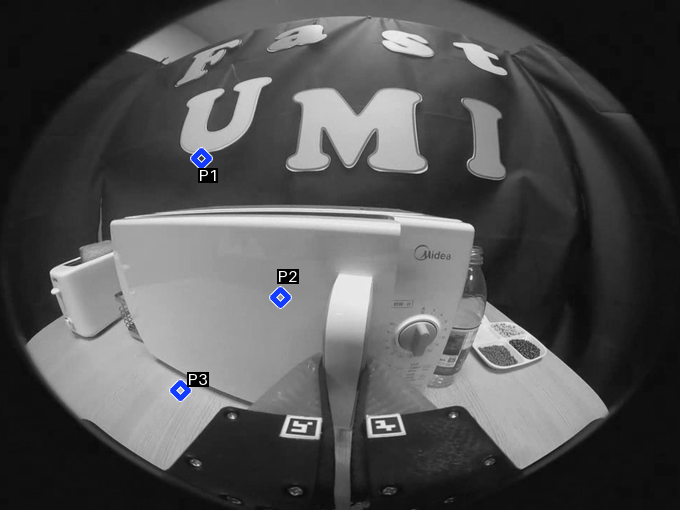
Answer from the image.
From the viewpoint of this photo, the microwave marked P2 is 13.6 cm away.
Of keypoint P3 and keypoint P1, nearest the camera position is keypoint P3.
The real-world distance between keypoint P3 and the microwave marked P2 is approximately 25.9 cm.
